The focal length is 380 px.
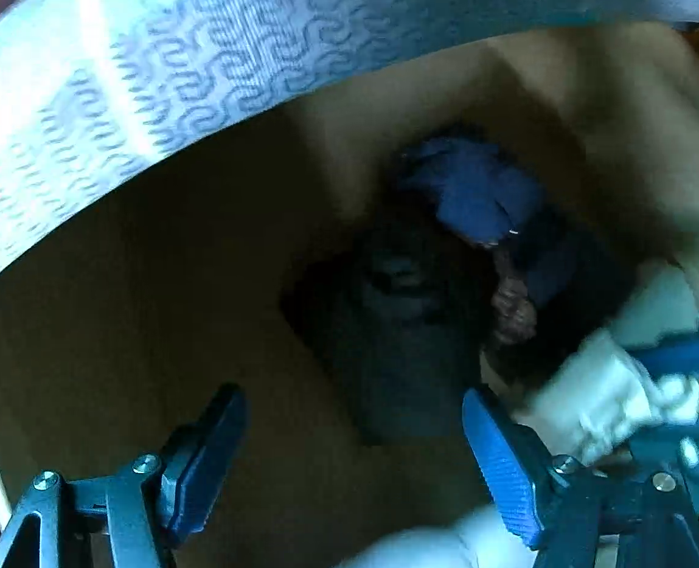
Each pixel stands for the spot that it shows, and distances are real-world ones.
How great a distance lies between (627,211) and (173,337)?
28.5cm

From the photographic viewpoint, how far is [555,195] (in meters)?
0.206

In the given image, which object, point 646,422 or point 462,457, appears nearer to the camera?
point 646,422

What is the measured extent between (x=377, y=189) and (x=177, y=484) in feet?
0.592

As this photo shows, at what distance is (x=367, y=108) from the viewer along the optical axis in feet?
0.731

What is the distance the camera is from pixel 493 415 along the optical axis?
0.304 feet

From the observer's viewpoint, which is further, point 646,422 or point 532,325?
point 532,325

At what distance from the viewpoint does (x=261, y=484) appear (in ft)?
0.560

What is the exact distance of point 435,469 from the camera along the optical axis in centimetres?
17.1

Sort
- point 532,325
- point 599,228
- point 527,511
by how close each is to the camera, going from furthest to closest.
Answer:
1. point 599,228
2. point 532,325
3. point 527,511

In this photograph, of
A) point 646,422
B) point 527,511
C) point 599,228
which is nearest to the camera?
point 527,511

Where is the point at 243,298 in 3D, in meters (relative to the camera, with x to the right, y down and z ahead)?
(-0.057, 0.008, 0.195)

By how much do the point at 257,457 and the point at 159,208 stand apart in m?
0.158

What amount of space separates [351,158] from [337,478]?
0.179 m

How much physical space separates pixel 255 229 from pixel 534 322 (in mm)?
154

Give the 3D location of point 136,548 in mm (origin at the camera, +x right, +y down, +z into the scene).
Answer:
(-38, 47, 46)

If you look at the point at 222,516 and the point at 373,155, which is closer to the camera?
the point at 222,516

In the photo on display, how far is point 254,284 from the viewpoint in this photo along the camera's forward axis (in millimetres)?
197

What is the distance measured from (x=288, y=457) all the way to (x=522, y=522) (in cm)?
13.7

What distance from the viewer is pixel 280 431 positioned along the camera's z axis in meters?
0.178

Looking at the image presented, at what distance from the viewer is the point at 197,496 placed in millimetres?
71

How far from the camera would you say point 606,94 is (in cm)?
16.0

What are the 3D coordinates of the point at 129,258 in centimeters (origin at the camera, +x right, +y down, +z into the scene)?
(-13.1, -1.5, 19.5)
